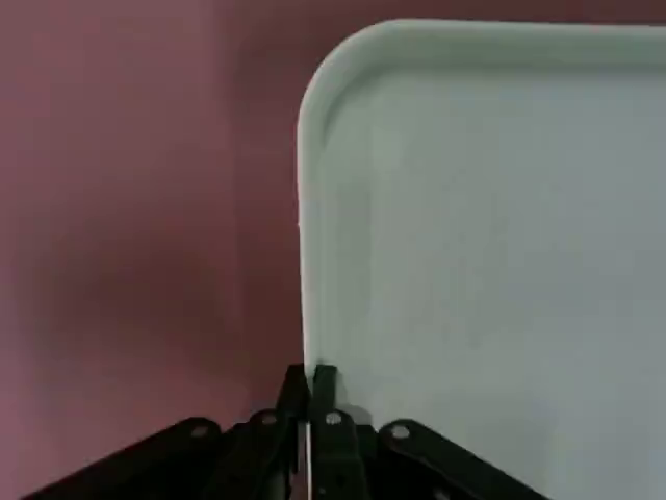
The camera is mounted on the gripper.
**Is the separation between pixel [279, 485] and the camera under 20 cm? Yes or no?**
yes

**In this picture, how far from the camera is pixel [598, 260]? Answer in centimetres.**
Close to 16.5 cm.

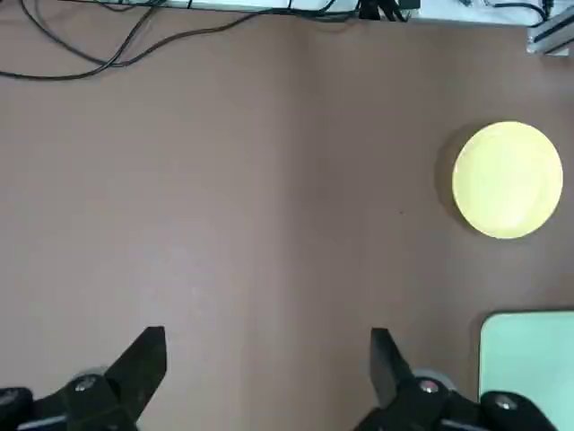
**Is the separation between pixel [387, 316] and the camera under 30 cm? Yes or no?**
no

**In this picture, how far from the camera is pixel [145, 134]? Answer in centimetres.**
Close to 52.5 cm.

